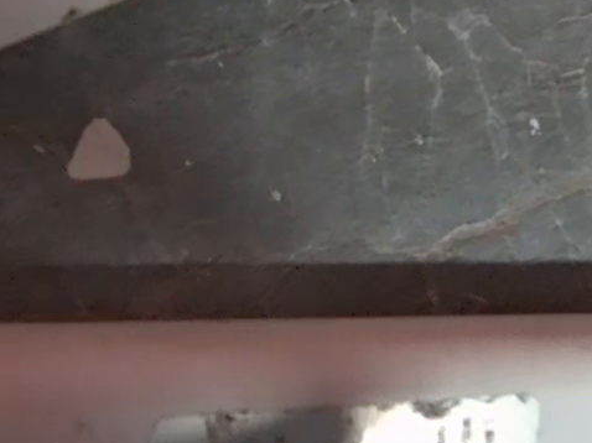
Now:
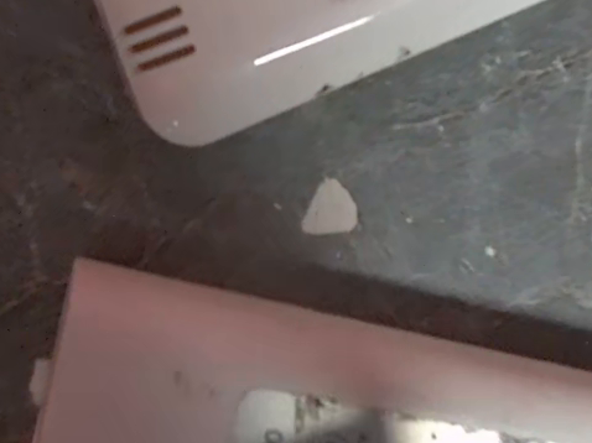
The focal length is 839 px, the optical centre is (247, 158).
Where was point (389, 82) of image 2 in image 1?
[159, 12]
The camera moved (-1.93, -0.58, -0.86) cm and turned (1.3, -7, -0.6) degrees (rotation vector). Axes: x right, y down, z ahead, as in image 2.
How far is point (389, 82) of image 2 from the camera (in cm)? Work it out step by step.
Match in image 1: (159, 12)
Lens distortion: small, but non-square pixels can throw off triangulation
Estimated depth ≈ 13.0 cm
